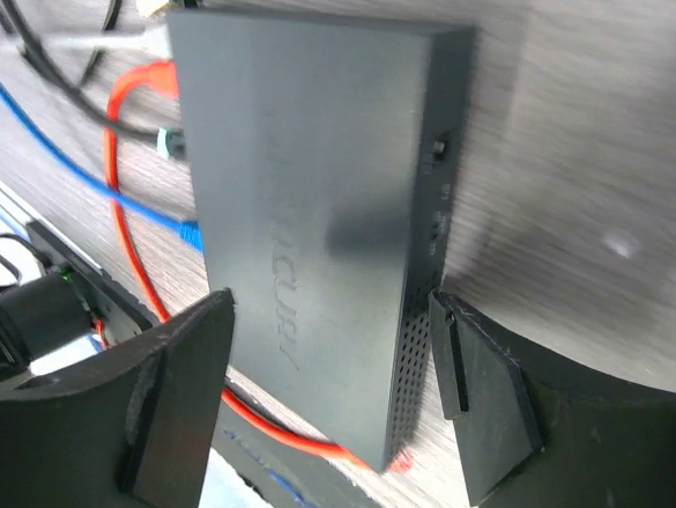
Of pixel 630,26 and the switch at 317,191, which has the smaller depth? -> Pixel 630,26 sits closer.
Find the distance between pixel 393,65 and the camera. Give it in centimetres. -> Close to 10.4cm.
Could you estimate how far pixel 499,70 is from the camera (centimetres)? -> I'd estimate 11.3cm.
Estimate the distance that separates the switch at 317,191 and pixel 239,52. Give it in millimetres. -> About 47mm.
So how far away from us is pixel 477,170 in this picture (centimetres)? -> The camera is 12.8cm from pixel 477,170.
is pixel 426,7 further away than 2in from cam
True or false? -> True.
